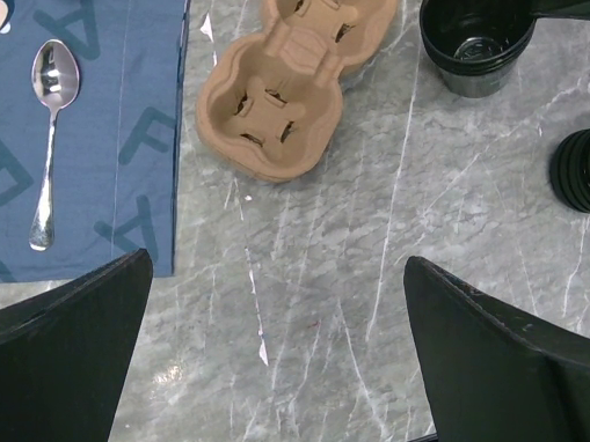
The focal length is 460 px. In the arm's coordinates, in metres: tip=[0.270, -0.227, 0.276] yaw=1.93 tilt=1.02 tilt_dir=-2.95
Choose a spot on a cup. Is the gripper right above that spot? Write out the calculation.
Cup: pixel (476, 22)
Spot straight below the gripper: (209, 264)
Offset right in the image ≈ 0.224 m
Offset up in the image ≈ 0.220 m
Image right, in the arm's axes = (cos(yaw), sin(yaw)) = (cos(1.93), sin(1.93)) = (-0.352, 0.936)
Image up, in the arm's axes = (-sin(yaw), cos(yaw)) = (-0.936, -0.352)
Move = offset right · image right + offset up · image up = 0.224 · (-0.352, 0.936) + 0.220 · (-0.936, -0.352) = (-0.285, 0.132) m
New position = tip + move = (0.270, -0.227) + (-0.285, 0.132) = (-0.015, -0.095) m
Length of the move = √((-0.285)² + 0.132²) = 0.314 m
Lined up (within 0.02 m)? 0.314 ≥ 0.02, so no
